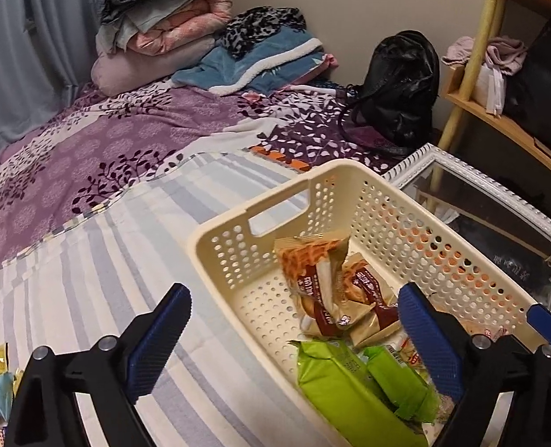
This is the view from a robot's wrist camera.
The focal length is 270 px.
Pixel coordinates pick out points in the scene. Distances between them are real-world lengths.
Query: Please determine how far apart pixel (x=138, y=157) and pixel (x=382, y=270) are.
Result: About 0.63 m
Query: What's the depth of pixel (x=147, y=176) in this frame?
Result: About 0.58 m
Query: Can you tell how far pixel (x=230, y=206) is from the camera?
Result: About 0.40 m
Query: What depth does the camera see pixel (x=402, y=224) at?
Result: About 0.25 m
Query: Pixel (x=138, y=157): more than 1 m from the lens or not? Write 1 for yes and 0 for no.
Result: 0
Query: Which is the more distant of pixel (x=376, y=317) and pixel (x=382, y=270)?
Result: Pixel (x=382, y=270)
